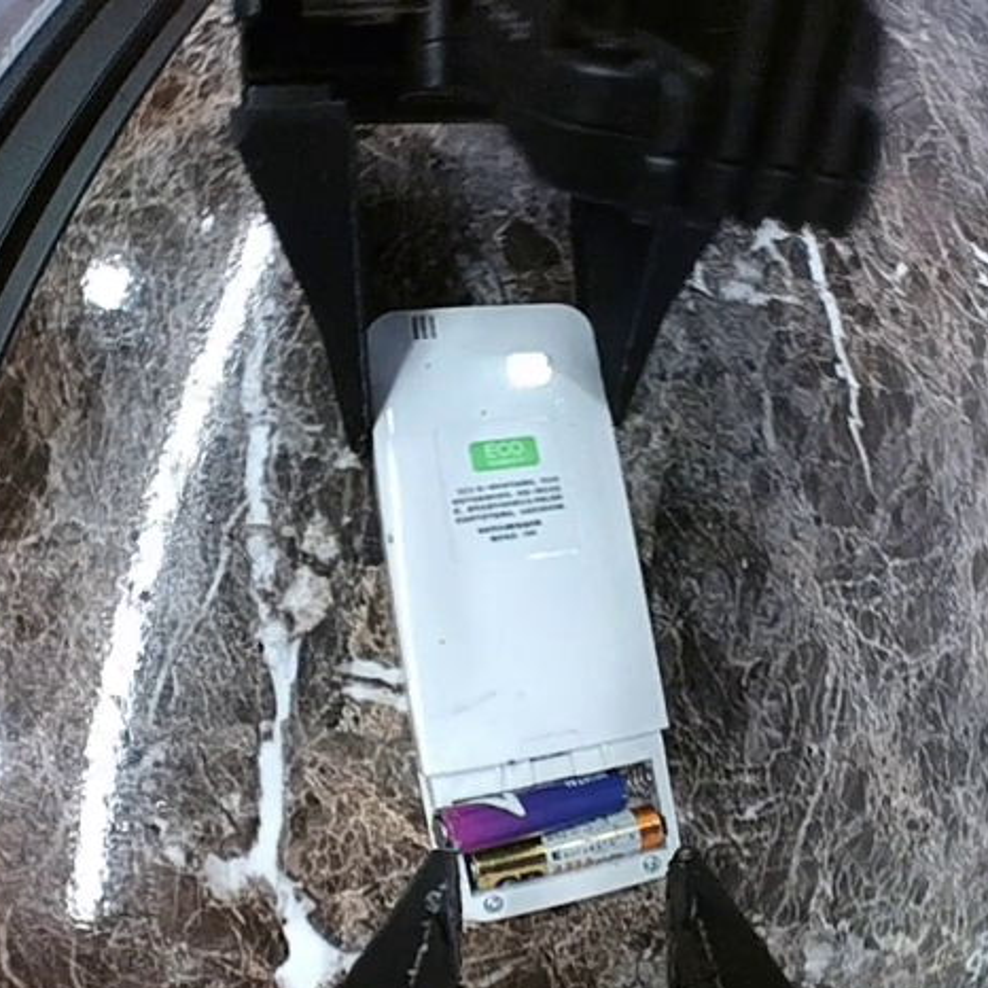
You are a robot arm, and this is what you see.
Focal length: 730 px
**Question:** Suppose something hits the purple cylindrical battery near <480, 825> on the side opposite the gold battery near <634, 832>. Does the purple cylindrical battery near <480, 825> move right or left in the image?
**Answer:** right

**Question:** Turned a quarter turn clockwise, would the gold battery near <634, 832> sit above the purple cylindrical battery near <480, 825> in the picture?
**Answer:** no

